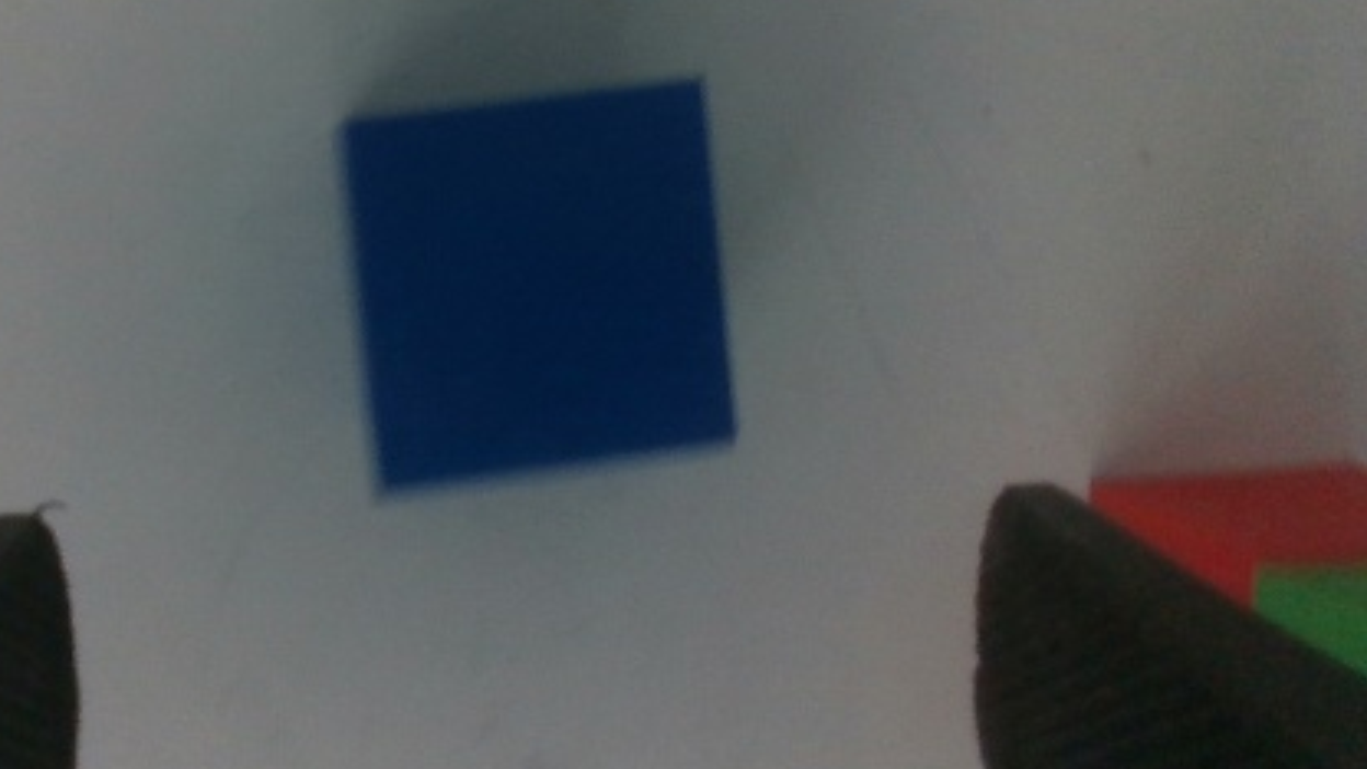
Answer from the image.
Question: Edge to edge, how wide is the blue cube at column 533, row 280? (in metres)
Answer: 0.051 m

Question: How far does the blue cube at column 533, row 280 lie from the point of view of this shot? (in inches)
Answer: 7.9 in

